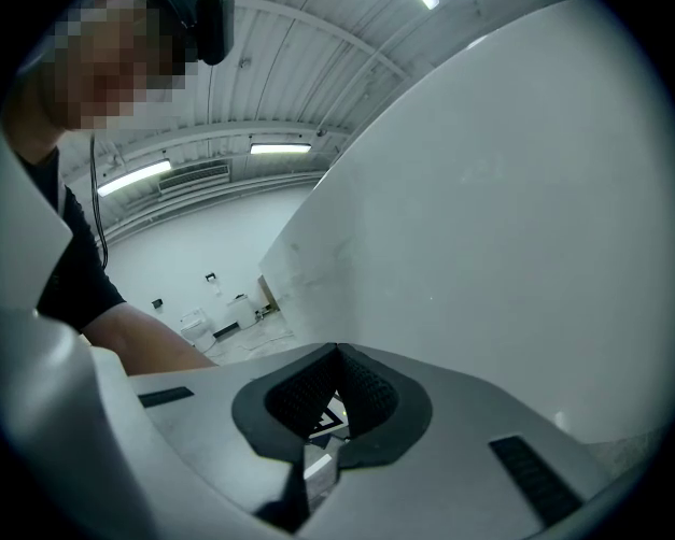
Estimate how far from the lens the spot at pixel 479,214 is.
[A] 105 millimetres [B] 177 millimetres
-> [A]
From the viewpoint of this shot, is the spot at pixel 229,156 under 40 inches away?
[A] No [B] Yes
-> [A]
